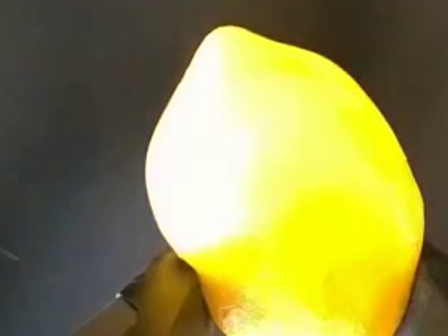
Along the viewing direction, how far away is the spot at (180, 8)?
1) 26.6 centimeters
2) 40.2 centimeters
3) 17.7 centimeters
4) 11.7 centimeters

4

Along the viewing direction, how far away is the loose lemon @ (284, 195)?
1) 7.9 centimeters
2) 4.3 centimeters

1

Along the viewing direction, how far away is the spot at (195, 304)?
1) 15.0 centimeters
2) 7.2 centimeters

2

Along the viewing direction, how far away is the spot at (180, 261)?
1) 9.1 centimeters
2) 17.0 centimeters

1

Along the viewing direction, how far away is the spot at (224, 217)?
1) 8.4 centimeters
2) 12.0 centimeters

1

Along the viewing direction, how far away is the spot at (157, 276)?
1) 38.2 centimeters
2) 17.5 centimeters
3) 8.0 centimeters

3

